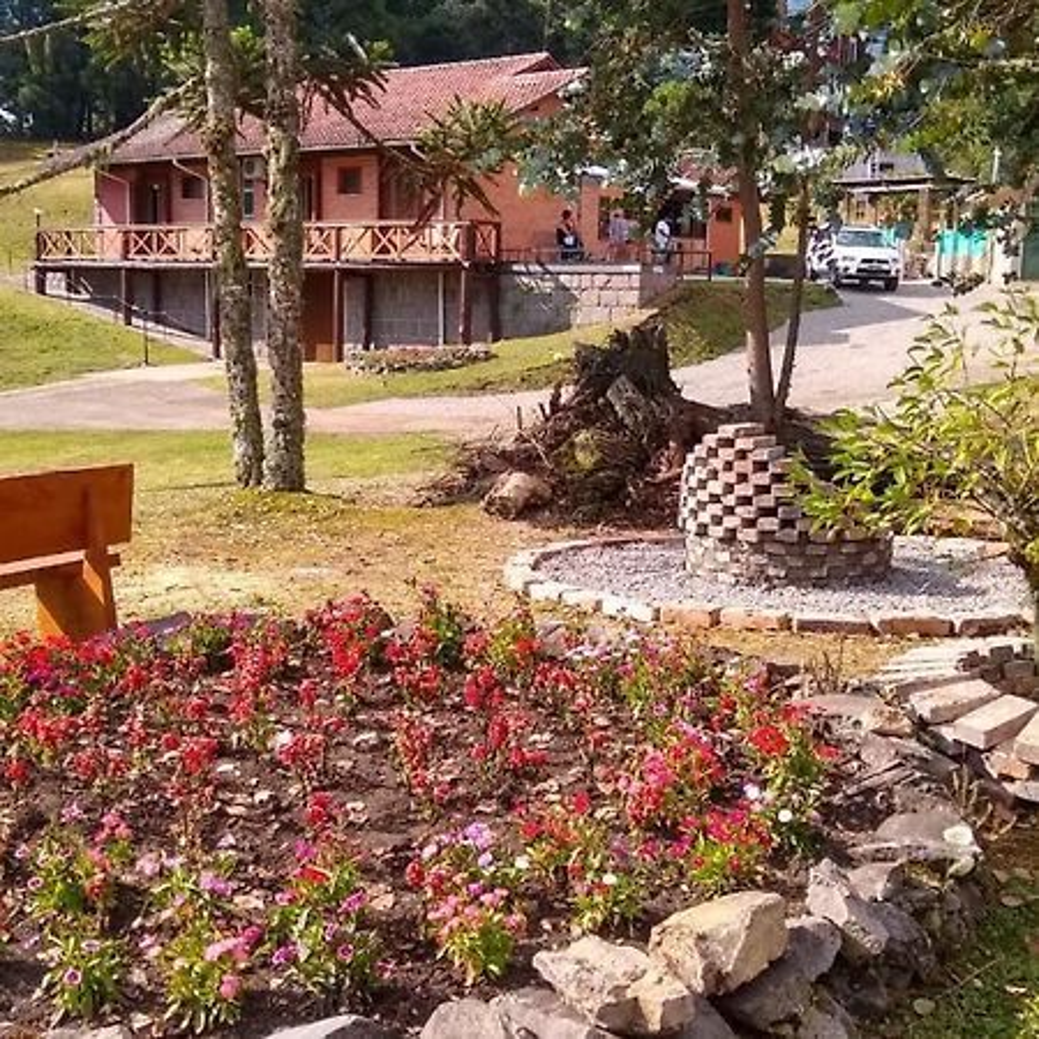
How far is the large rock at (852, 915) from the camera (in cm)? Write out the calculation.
Opposite edges: (809, 869), (882, 953)
Real size ≈ 31.7 cm
Size in pixels = √((882 − 809)² + (953 − 869)²) = 111 px
Focal length ≈ 1430 px
Distance from the camera = focal length × real size / size in pixels = 1430 × 31.7 / 111 = 408.4 cm
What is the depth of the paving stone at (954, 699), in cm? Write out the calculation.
Opposite edges: (913, 714), (999, 690)
Real size ≈ 38.3 cm
Size in pixels = √((999 − 913)² + (714 − 690)²) = 89 px
Distance from the camera = focal length × real size / size in pixels = 1430 × 38.3 / 89 = 615.4 cm
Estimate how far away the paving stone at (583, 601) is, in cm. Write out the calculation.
Opposite edges: (561, 594), (601, 606)
Real size ≈ 25.4 cm
Size in pixels = √((601 − 561)² + (606 − 594)²) = 42 px
Distance from the camera = focal length × real size / size in pixels = 1430 × 25.4 / 42 = 864.8 cm
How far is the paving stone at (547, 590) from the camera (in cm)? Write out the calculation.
Opposite edges: (527, 587), (567, 588)
Real size ≈ 25.0 cm
Size in pixels = √((567 − 527)² + (588 − 587)²) = 40 px
Distance from the camera = focal length × real size / size in pixels = 1430 × 25.0 / 40 = 893.8 cm
